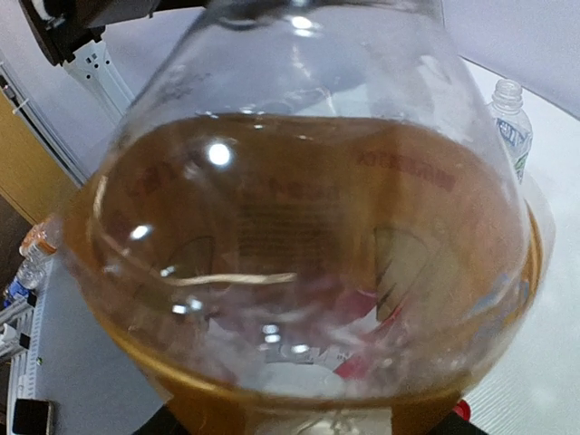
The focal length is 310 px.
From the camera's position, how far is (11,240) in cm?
286.0

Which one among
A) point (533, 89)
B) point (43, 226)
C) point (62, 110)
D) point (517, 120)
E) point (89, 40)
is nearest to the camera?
point (517, 120)

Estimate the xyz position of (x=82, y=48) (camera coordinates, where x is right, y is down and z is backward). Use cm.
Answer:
(-27.3, -23.0, -31.9)

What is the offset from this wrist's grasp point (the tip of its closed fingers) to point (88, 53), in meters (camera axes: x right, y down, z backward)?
(-0.268, -0.276, -0.235)

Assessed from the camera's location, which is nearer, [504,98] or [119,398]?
[504,98]

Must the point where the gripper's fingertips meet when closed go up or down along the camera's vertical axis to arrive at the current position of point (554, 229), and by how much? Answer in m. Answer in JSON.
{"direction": "up", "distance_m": 0.036}

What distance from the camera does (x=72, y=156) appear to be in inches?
25.39

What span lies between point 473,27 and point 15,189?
6.496ft

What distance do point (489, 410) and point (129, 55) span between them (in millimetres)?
823

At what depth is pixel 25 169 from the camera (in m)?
1.157

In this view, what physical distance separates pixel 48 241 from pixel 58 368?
36.9cm

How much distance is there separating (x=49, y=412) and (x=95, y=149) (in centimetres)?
58.4

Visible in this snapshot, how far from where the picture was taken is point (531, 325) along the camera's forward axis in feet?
0.827

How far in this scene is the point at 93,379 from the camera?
1.291 feet

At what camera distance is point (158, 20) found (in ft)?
1.693

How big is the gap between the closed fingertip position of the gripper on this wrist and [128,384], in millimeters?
407

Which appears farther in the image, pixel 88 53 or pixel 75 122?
pixel 75 122

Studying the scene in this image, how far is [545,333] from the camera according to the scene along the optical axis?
239 millimetres

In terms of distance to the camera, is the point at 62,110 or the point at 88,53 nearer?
the point at 88,53

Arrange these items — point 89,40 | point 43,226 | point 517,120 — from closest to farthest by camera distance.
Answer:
point 517,120 → point 89,40 → point 43,226

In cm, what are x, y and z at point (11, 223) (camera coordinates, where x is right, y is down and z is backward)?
(-373.5, 7.4, -315.7)

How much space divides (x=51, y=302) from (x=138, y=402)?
15.32 inches

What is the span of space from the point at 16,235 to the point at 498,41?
4.510 m

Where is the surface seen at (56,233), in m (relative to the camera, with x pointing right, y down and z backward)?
(-0.608, 0.041, -0.686)

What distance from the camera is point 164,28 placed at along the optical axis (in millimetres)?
532

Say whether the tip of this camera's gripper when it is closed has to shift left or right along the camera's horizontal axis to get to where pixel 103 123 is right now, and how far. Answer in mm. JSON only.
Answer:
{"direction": "left", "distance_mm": 418}

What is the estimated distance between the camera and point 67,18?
28.8cm
